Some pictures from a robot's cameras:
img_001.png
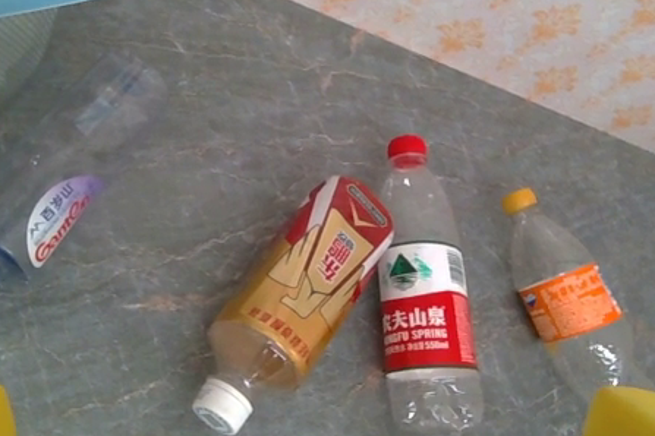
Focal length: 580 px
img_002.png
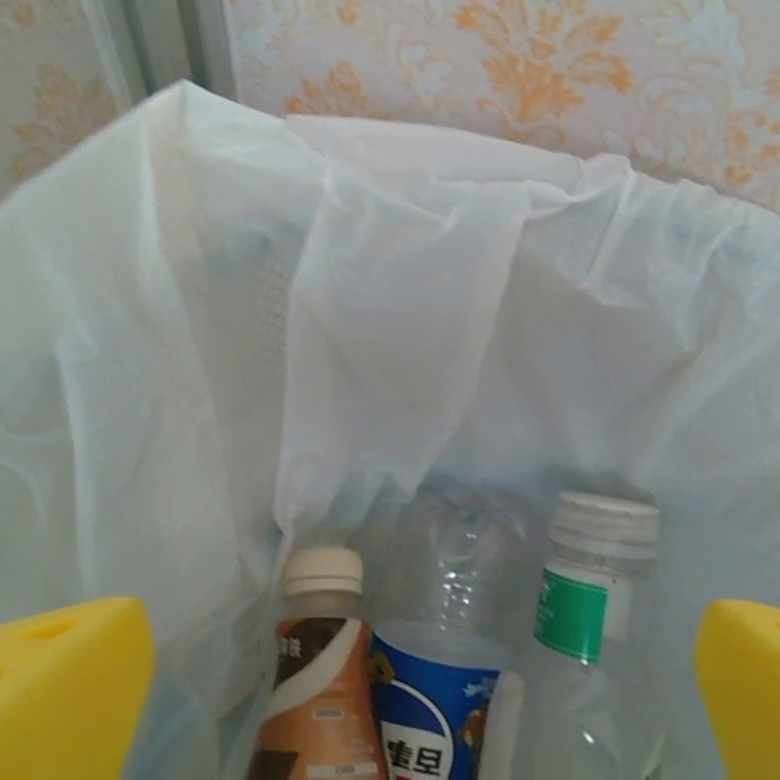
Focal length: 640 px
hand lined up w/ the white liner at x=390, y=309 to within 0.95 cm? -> No
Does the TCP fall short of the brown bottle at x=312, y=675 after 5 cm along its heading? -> Yes
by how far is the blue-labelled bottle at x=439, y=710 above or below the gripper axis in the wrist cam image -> Down: 15.1 cm
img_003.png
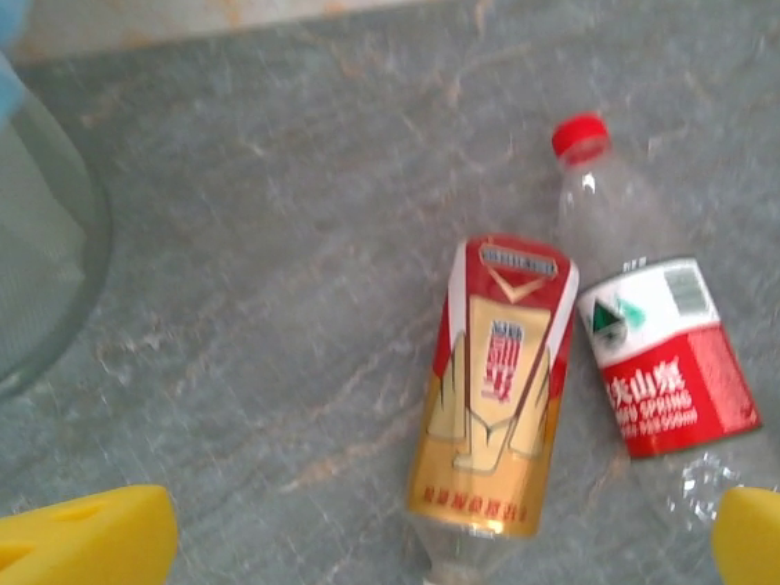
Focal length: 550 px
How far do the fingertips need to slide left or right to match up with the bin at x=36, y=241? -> Left: 20.4 cm
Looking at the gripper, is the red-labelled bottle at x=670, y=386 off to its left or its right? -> Right
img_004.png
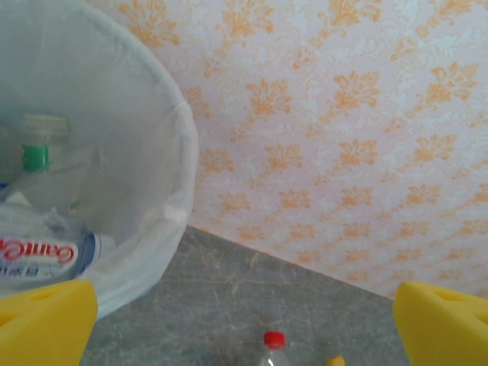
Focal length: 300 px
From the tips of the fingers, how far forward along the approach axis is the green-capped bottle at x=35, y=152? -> 20.2 cm
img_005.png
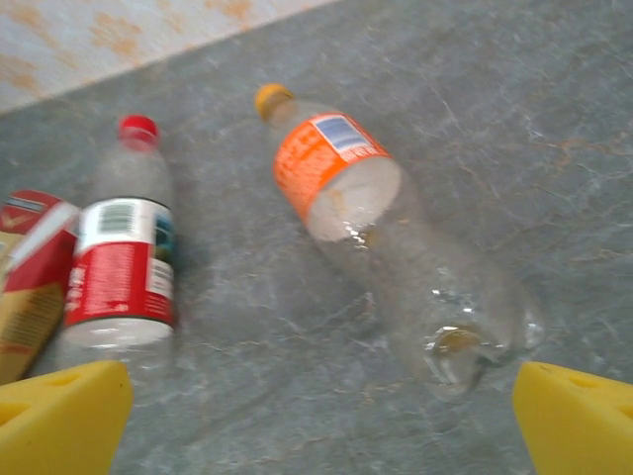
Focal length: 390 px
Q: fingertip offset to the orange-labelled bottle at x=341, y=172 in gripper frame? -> Right: 1.1 cm, then up: 0.9 cm, then forward: 14.2 cm
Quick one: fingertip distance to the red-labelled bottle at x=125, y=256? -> 20.6 cm
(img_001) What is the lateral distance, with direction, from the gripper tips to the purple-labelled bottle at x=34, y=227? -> Left: 13.5 cm
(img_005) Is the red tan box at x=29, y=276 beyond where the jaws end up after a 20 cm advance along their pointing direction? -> No
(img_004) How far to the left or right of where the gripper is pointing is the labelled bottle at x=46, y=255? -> Left: 12.9 cm
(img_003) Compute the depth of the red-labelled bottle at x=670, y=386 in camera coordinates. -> 25.7 cm
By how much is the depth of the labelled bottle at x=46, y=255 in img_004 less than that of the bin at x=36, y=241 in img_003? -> 7.6 cm
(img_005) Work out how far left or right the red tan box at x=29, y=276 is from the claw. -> Left: 20.7 cm
